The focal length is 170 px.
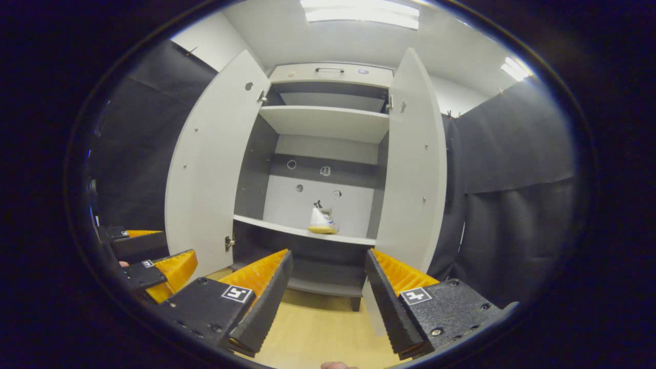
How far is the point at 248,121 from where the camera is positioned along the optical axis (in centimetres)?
46.1

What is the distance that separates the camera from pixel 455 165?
34.81 inches

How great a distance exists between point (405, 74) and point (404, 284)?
478mm

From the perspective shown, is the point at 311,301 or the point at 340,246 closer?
the point at 311,301

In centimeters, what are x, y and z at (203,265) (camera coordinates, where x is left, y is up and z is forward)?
(34.6, -24.0, 30.1)

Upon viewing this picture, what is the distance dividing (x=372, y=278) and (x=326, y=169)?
2.114ft

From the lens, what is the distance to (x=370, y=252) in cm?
14.1

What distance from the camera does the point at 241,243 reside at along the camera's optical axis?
1.686ft

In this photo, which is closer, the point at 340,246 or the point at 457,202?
the point at 340,246

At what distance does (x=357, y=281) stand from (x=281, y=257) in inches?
18.75

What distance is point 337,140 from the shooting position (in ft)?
2.420

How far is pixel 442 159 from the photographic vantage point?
0.187m

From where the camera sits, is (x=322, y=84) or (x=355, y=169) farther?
(x=355, y=169)

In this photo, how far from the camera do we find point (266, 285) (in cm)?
8.4

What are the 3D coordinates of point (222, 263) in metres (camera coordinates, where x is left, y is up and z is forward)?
(0.337, -0.271, 0.387)

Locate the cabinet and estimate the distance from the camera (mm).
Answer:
(328, 123), 590 mm

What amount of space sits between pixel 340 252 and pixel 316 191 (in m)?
0.320

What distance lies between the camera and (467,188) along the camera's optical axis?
2.696ft
